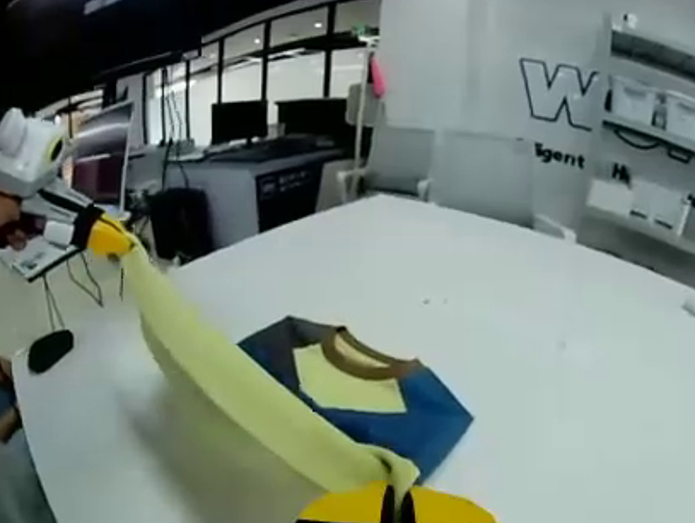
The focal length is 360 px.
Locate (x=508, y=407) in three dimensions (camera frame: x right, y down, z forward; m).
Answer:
(0.182, 0.163, 0.357)

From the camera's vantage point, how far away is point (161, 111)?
520.6cm

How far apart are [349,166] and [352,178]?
0.19m

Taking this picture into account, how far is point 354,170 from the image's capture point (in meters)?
2.52

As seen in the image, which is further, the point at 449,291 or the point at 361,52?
the point at 361,52

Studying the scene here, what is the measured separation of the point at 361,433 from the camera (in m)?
0.31

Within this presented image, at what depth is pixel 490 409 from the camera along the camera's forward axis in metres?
0.36

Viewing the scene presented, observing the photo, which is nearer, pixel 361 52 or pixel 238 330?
pixel 238 330

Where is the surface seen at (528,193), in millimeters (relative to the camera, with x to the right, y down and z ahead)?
(806, -333, 1479)

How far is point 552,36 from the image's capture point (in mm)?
1959

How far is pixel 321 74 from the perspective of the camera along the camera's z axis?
3.67 meters

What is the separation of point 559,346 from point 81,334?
786 millimetres

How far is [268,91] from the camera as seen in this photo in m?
4.16

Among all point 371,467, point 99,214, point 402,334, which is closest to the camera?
point 371,467

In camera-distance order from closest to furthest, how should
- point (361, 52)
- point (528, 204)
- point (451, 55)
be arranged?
1. point (528, 204)
2. point (451, 55)
3. point (361, 52)

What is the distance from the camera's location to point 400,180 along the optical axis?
256.7cm

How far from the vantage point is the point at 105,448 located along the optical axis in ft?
0.96

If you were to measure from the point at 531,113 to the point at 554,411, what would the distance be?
8.344 ft

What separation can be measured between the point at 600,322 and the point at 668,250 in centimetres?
208.1

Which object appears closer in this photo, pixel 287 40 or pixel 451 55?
pixel 451 55

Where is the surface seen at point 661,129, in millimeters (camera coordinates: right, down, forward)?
(1657, -835, 1324)

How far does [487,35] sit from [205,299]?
9.019ft

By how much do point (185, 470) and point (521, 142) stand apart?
168.3 centimetres
